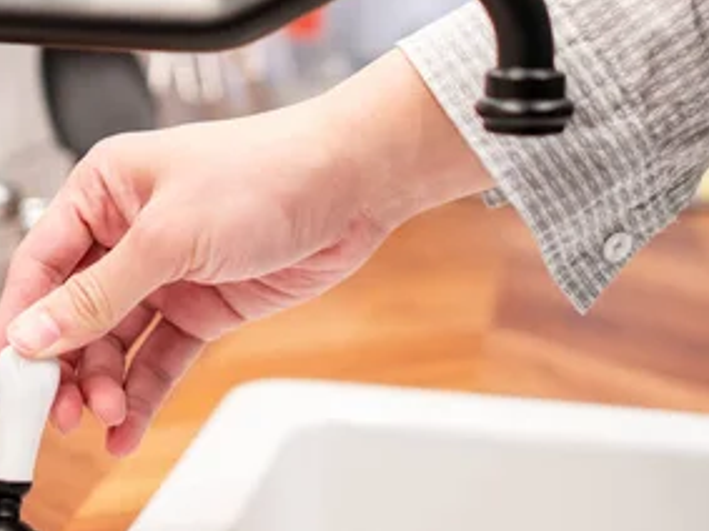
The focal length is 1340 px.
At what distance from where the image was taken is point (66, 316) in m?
0.53

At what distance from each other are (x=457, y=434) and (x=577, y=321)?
0.38 meters

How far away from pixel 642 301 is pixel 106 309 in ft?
2.52

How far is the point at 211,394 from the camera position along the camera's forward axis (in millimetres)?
920

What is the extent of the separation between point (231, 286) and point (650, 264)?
29.6 inches

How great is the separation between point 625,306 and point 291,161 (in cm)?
66

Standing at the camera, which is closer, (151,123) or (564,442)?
(564,442)

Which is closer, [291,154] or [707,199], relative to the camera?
[291,154]

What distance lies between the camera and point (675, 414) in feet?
2.67

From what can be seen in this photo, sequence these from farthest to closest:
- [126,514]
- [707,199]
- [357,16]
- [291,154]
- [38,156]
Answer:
[357,16], [707,199], [38,156], [126,514], [291,154]

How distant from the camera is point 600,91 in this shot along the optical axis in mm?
627

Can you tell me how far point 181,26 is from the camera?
1.37ft

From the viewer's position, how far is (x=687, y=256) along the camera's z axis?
1392 mm

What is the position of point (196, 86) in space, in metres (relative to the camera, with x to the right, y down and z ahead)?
(-0.18, -0.20, 1.49)

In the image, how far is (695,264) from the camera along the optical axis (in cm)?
136

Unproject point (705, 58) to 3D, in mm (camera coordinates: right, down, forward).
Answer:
(162, -96, 631)

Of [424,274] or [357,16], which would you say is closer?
[424,274]

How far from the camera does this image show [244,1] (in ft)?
1.33

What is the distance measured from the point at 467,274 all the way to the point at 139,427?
66 cm

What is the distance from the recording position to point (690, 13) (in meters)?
0.62

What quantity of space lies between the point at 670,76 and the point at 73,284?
29cm

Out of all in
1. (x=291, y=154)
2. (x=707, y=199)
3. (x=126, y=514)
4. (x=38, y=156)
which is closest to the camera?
(x=291, y=154)

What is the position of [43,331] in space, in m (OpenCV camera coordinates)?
(-0.12, 0.03, 0.52)
